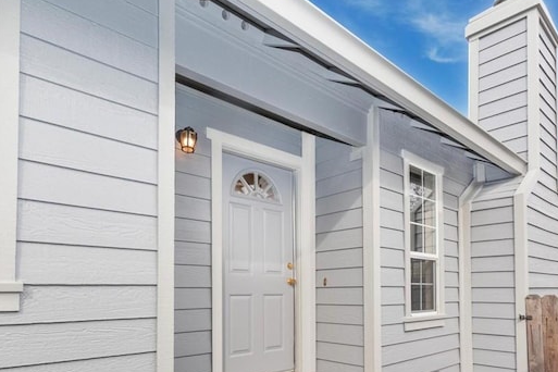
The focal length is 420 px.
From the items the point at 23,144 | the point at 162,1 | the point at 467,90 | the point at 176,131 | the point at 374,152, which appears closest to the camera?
the point at 23,144

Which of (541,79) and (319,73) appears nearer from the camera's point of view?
(319,73)

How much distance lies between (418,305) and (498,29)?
12.0ft

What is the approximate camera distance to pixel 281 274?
372 cm

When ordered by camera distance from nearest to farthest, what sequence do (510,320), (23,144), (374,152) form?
(23,144) < (374,152) < (510,320)

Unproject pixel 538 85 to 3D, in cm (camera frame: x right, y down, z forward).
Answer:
(302, -116, 500)

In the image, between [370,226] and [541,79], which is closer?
[370,226]

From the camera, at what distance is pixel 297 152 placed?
3976mm

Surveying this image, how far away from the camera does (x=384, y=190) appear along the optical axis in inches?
144

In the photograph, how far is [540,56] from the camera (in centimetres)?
509

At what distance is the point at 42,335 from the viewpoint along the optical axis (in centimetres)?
154

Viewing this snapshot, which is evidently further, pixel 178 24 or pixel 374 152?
pixel 374 152

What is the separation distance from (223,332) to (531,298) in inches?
116

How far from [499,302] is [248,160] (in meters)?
3.08

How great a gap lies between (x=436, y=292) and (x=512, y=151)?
1777 millimetres

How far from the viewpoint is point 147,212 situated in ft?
6.22

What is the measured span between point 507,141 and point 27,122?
509 centimetres

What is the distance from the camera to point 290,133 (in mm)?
3942

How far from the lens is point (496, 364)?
14.4ft

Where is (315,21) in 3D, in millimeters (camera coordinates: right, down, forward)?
(201, -896, 2343)

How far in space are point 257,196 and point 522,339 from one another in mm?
3088

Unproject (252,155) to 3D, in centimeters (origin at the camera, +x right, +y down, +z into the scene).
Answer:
(-22, -26, 358)

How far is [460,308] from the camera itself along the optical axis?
4.56m
